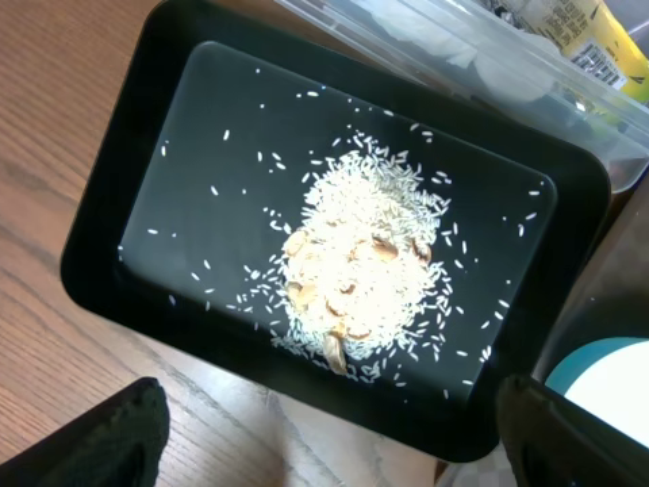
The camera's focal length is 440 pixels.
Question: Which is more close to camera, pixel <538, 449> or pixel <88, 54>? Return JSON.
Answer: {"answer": "pixel <538, 449>"}

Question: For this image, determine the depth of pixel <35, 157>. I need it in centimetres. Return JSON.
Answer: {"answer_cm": 29.4}

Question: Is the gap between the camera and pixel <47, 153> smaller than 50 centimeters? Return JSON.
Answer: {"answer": true}

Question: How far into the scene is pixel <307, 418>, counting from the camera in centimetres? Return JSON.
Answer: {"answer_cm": 29.2}

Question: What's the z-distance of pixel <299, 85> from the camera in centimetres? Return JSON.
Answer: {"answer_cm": 27.6}

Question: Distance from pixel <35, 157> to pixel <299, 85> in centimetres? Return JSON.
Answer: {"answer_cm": 18.3}

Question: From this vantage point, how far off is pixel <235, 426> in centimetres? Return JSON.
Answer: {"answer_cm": 29.6}

